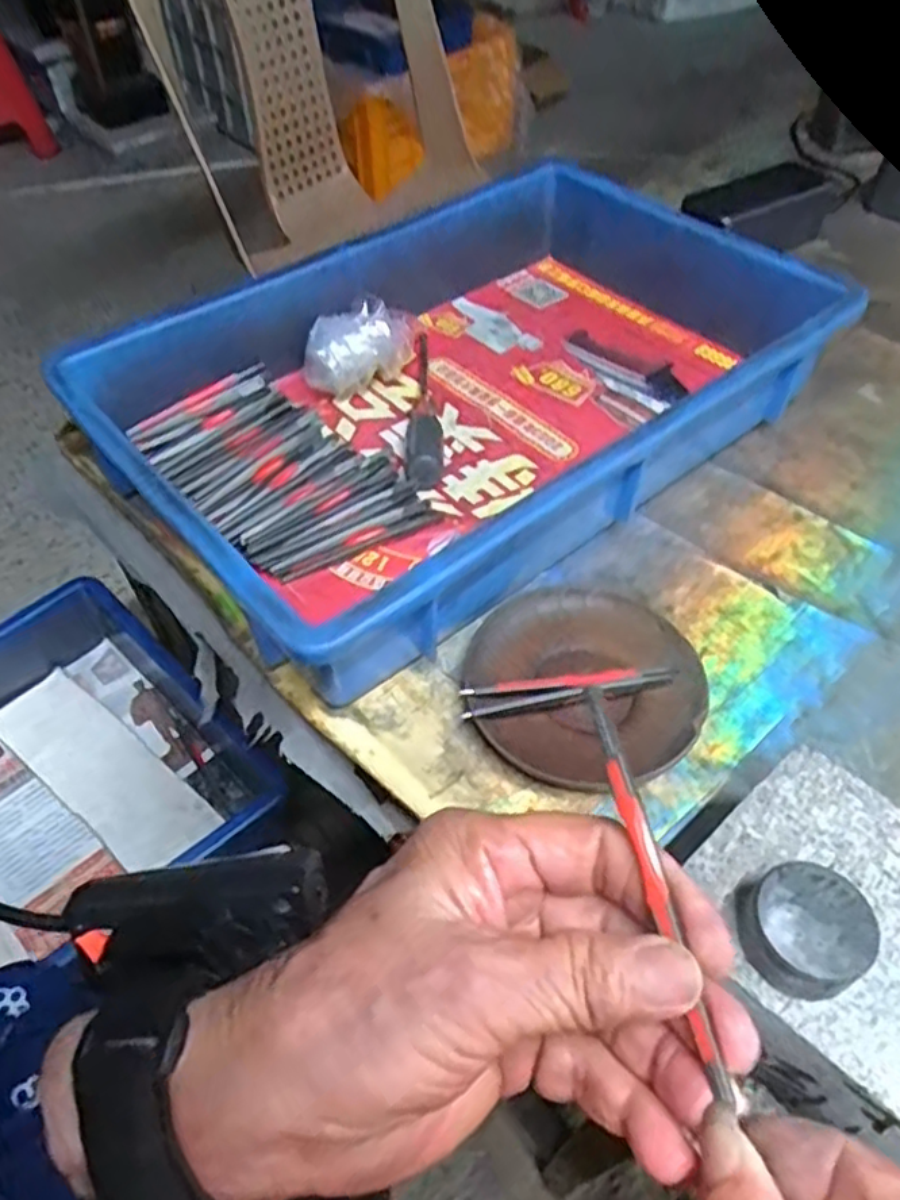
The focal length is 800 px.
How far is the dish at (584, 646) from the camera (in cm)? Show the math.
Edges: (461, 685), (708, 685)
Real size ≈ 12.4 cm
Size in the image = 708 - 461 = 247 px
Distance = focal length * real size / size in the image = 800 * 12.4 / 247 = 40.2 cm
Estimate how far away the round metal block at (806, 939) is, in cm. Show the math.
Edges: (736, 930), (880, 930)
Real size ≈ 4.7 cm
Size in the image = 880 - 736 = 144 px
Distance = focal length * real size / size in the image = 800 * 4.7 / 144 = 26.1 cm
